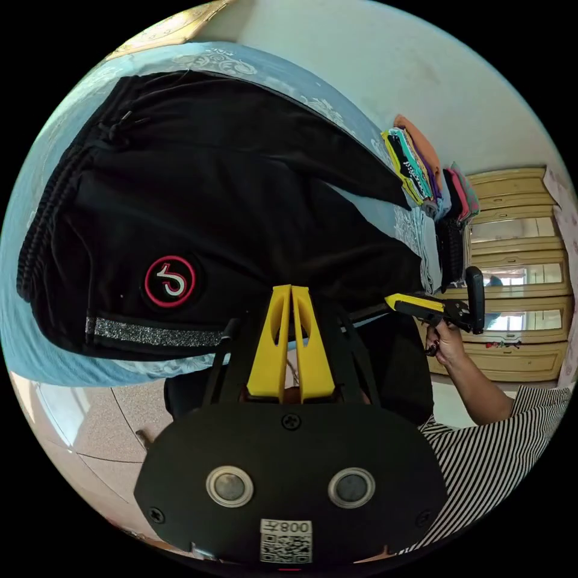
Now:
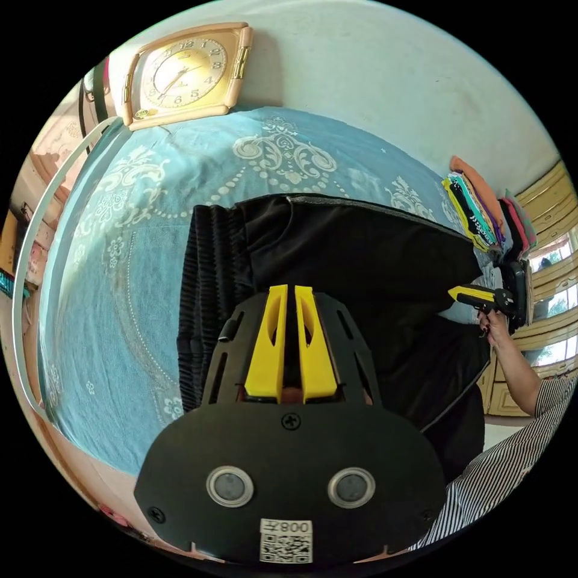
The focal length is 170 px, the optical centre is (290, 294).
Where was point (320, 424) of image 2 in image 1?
on the gripper
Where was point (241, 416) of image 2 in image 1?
on the gripper
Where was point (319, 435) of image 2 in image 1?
on the gripper
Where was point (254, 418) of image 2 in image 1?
on the gripper
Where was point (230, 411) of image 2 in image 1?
on the gripper
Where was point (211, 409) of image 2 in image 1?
on the gripper
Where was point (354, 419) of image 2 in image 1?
on the gripper
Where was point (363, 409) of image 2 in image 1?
on the gripper
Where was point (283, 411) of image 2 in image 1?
on the gripper
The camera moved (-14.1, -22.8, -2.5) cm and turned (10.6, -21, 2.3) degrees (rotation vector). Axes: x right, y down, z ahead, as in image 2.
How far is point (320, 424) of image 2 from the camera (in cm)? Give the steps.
Same point in image 1: it moves with the camera, so can't triangulate
Depth ~ 4.6 cm
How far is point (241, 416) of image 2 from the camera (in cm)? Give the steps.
Same point in image 1: it moves with the camera, so can't triangulate
Depth ~ 4.8 cm
